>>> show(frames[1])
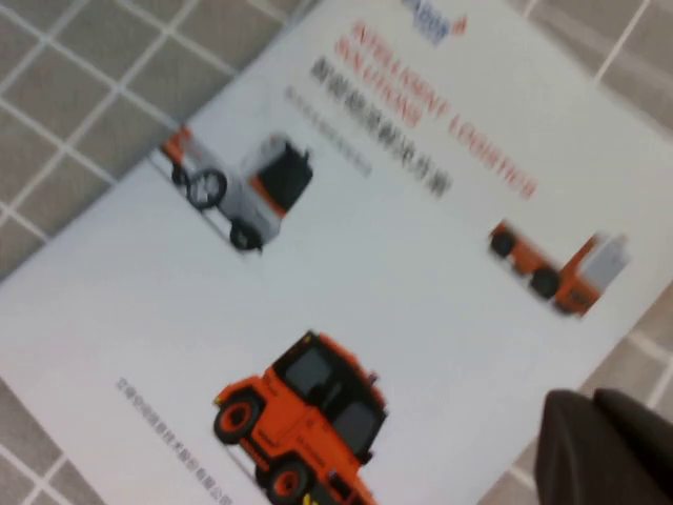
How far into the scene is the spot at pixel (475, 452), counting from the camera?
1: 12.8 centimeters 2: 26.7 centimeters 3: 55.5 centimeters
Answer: 2
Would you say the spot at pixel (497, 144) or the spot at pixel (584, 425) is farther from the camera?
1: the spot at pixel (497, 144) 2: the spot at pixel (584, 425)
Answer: 1
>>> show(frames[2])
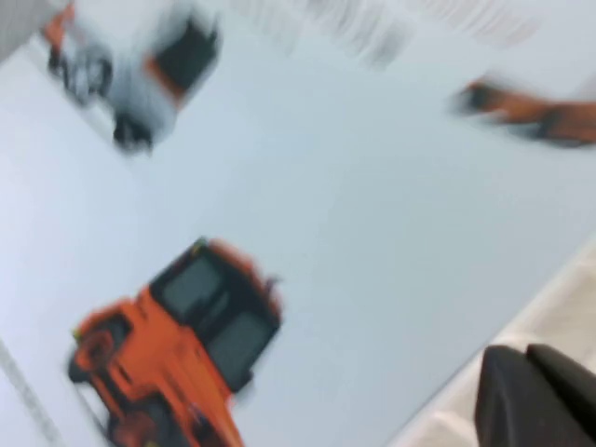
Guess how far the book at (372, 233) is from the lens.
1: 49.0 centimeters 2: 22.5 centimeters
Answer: 2
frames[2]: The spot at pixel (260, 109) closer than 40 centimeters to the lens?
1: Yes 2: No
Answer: 1
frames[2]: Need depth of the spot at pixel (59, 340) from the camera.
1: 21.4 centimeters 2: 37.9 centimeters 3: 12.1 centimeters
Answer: 1
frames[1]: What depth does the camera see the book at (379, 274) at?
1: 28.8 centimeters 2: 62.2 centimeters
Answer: 1
